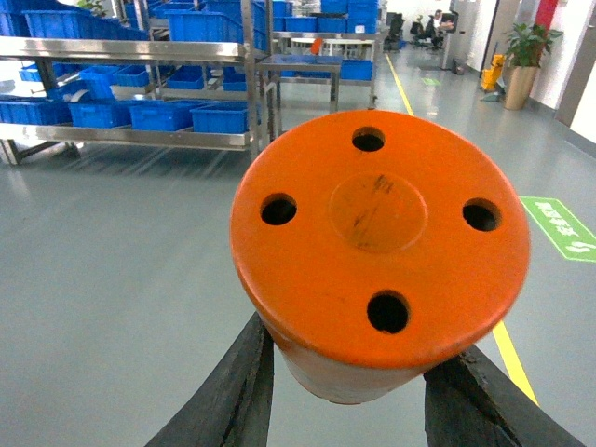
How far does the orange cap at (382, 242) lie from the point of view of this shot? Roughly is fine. Depth: 7 centimetres.
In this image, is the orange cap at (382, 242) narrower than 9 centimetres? Yes
